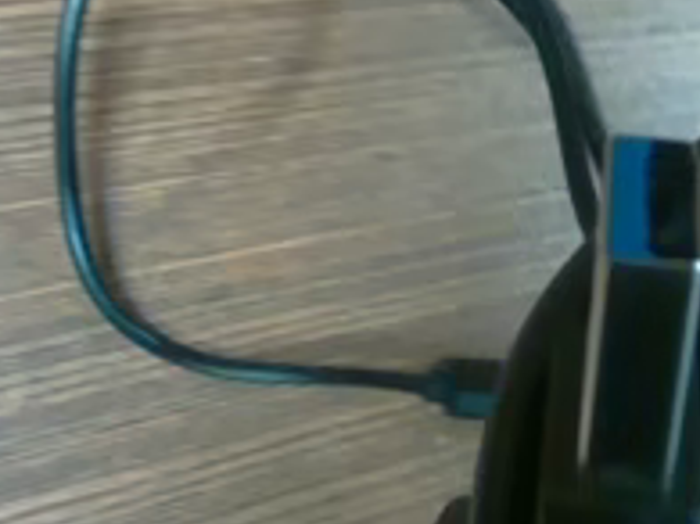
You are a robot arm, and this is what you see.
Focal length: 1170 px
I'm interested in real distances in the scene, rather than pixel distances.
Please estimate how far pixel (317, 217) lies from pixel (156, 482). 5.5 cm
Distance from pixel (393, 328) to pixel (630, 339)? 16.5 cm
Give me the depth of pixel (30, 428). 21.3 cm
